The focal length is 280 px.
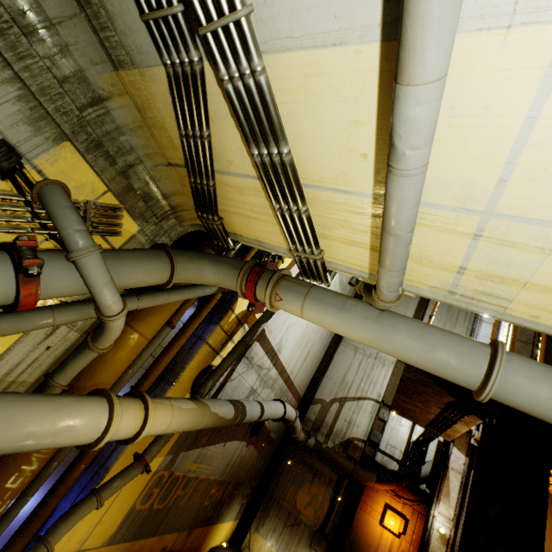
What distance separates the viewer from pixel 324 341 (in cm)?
1427

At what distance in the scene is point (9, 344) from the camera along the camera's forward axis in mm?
3129

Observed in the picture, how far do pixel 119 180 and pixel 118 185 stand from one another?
7 centimetres

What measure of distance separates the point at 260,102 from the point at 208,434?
7.80 metres

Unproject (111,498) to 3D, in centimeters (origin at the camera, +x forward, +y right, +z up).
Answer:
(513, -306, -415)

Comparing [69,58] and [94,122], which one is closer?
[69,58]

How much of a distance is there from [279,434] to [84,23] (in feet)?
45.9

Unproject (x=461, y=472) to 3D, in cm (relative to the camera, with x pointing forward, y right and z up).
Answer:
(905, 609, -643)

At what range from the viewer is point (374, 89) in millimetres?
1737

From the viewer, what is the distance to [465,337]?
2854 mm

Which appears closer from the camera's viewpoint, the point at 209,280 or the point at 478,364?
the point at 478,364

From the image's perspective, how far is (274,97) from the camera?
84.0 inches

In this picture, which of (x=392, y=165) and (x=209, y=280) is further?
(x=209, y=280)

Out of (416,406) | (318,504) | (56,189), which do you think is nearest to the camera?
(56,189)

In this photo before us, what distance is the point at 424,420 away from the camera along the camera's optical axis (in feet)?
29.7

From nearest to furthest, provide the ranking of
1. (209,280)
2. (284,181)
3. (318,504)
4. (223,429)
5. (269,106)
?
(269,106), (284,181), (209,280), (223,429), (318,504)

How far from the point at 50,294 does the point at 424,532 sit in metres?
11.7

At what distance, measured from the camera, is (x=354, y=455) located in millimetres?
11914

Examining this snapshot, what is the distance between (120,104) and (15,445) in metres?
3.51

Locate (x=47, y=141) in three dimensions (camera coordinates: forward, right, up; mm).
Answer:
(2875, -2385, 1406)

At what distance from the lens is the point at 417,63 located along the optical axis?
131 centimetres

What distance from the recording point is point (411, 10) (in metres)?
1.20

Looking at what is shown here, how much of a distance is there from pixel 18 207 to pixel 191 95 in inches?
82.1
